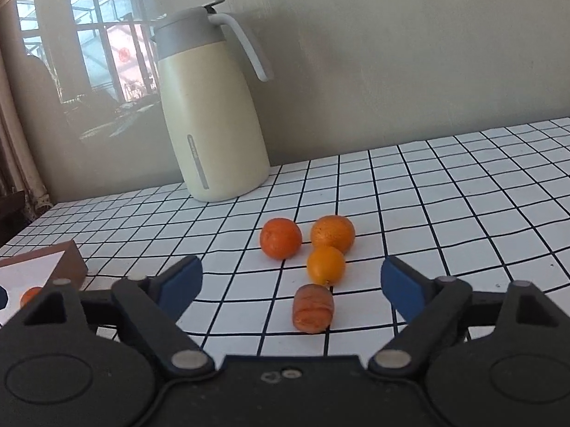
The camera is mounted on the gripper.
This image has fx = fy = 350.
Operator: Estimate the wrinkled brown-orange fruit's real width, not how big it looks in the image. Give it in centimetres. Round it.
Robot: It's about 3 cm across.
